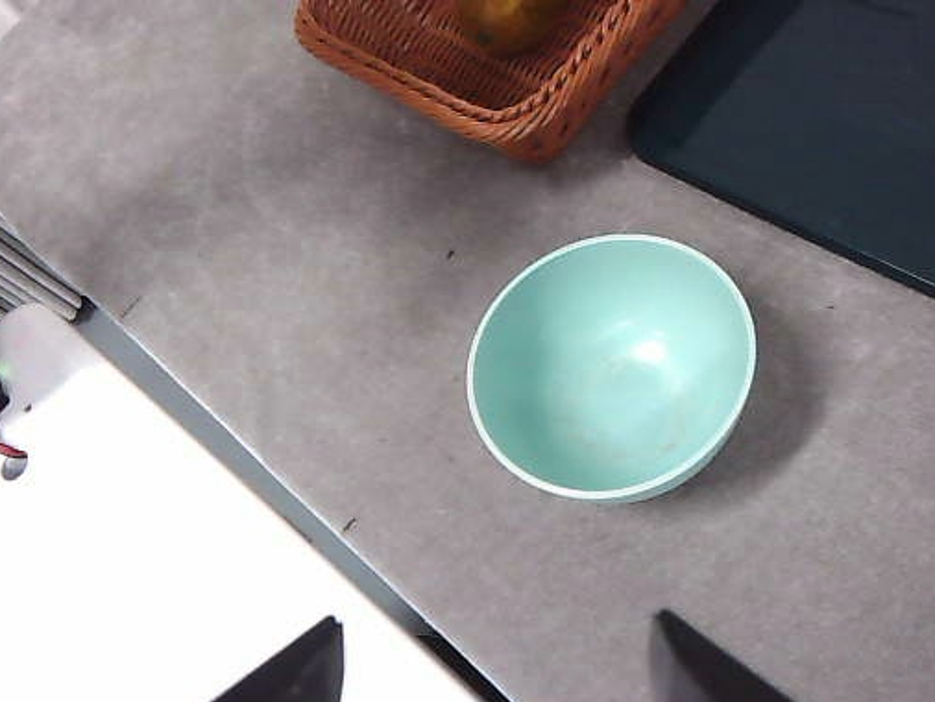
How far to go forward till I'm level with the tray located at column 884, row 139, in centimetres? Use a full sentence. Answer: In the pointing direction, the distance still to close between the jaws and the tray located at column 884, row 139 is 31.5 cm.
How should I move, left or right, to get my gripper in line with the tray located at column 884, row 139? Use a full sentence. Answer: For alignment with the tray located at column 884, row 139, the direction of travel is right.
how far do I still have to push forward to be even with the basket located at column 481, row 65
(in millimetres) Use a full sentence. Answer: To be level with the basket located at column 481, row 65, the gripper must still advance 427 mm.
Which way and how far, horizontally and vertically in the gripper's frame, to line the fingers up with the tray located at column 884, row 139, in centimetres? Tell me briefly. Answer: Shift 18.4 cm right and 6.2 cm up.
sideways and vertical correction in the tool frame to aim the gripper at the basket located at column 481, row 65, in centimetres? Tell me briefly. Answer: You'd move 0.7 cm left and 10.0 cm up.
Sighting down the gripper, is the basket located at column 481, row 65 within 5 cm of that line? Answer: no
